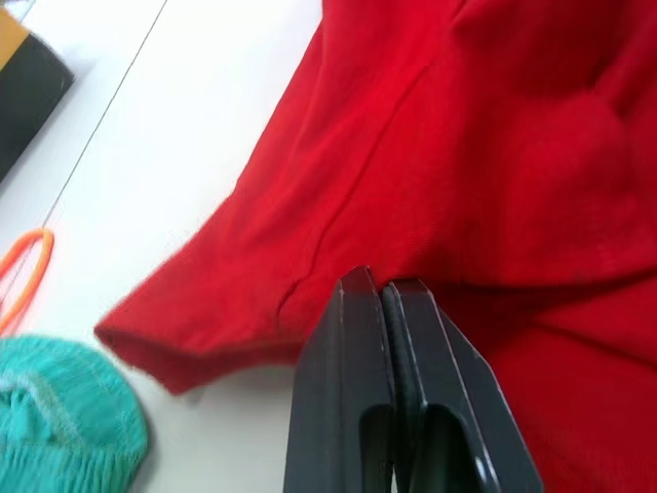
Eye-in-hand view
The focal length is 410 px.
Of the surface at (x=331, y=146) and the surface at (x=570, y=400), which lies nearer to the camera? The surface at (x=570, y=400)
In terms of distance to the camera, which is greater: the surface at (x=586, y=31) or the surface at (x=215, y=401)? The surface at (x=215, y=401)
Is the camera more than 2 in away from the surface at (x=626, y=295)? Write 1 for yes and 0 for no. 1
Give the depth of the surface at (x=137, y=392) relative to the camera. 6.6 in
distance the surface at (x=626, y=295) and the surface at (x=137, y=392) 6.8 in
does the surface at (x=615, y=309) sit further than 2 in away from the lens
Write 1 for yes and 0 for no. 1
